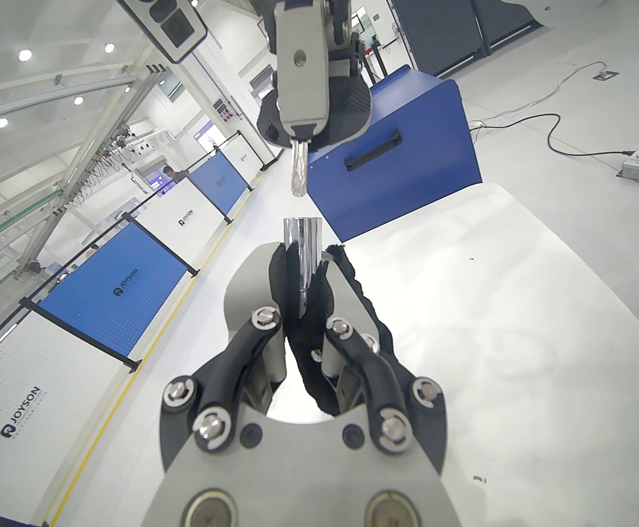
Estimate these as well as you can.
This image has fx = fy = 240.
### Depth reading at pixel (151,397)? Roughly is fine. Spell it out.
one hundred eighty-nine centimetres

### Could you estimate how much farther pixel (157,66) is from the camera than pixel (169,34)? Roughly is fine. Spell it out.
four hundred thirty centimetres

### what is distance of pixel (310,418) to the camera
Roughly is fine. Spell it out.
thirty-four centimetres

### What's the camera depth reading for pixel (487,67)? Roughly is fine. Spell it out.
two hundred fifty-nine centimetres

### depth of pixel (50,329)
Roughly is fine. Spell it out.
two hundred eighteen centimetres

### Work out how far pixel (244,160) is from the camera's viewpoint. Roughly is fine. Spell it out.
five hundred seventy centimetres

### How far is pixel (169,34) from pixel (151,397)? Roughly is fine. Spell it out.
two hundred forty-three centimetres

